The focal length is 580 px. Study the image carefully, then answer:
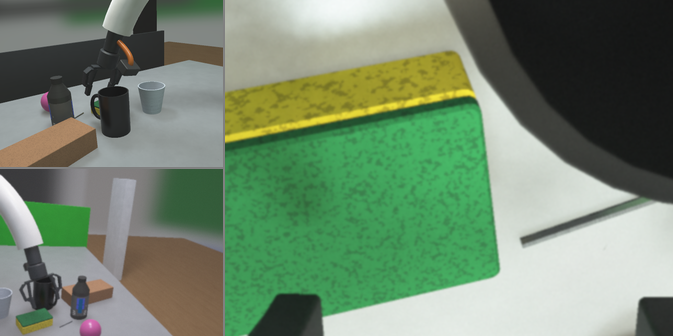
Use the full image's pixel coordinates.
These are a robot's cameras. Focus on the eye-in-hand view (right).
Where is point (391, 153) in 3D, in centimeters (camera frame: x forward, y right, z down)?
(14.2, -1.4, -0.4)

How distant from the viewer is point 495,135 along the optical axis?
184mm

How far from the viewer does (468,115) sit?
0.14 m

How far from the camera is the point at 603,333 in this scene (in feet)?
0.86

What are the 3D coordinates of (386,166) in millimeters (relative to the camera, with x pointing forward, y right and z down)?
(145, -15, 0)

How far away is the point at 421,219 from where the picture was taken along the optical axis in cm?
15.7

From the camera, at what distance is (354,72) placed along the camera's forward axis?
0.519 ft

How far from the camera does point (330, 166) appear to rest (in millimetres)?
142

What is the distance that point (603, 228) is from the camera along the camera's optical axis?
0.22 meters

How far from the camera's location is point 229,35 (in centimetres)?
15.1

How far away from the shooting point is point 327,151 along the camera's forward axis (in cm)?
13.9
